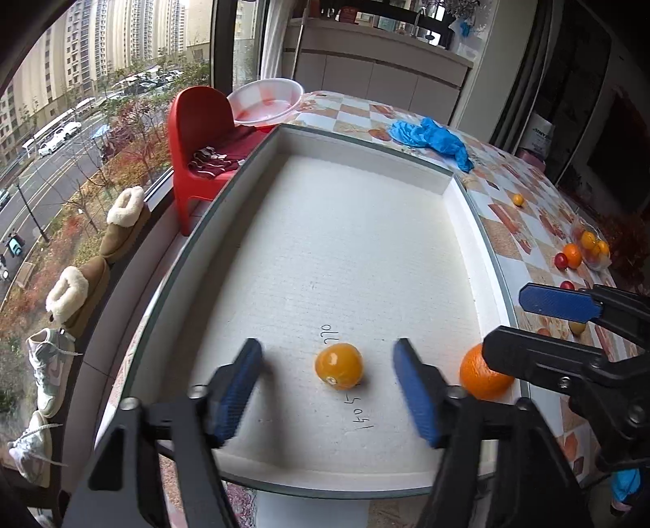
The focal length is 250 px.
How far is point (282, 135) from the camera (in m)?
0.239
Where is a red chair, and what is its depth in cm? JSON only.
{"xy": [195, 134], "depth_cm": 64.0}
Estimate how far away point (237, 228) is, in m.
0.177
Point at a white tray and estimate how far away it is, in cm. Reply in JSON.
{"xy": [365, 162], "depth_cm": 25.5}
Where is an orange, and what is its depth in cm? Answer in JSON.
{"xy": [483, 375], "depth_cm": 11.3}
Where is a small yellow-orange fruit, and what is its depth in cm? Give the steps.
Pixel: (339, 365)
Edges: (313, 366), (363, 366)
Size in the image = 363 - 313 = 50 px
Real size ~ 2.4 cm
Depth = focal length * real size / size in the image = 250 * 2.4 / 50 = 12.0 cm
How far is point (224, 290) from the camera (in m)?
0.145
